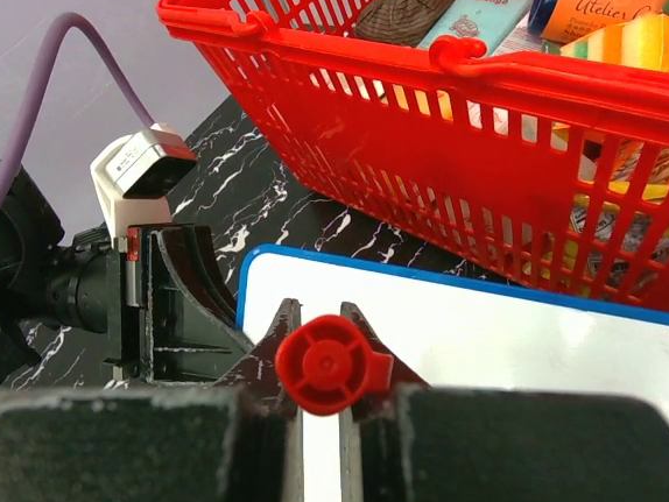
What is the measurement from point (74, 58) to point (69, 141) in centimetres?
10.5

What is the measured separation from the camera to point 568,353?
0.722ft

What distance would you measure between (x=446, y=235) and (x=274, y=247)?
0.173 m

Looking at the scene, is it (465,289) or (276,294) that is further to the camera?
(276,294)

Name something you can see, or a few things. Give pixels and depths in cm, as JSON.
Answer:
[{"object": "board", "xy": [513, 350], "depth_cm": 23.3}]

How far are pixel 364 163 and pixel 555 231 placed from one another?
0.160 meters

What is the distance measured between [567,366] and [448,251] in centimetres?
20.9

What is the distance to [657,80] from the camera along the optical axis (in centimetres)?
16.0

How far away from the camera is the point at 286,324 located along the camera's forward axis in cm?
12.1

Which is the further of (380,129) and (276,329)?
(380,129)

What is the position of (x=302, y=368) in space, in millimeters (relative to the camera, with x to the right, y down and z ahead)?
(-5, 20, 76)

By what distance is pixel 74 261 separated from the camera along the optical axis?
12.04 inches

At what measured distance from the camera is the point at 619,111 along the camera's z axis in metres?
0.172

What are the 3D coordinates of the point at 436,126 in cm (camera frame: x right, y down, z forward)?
(6.1, -7.5, 27.4)

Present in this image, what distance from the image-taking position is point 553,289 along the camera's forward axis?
1.151ft

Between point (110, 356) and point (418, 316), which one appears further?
point (110, 356)

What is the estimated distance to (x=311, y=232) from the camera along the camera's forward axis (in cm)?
50.6

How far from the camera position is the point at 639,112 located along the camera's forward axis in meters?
0.167
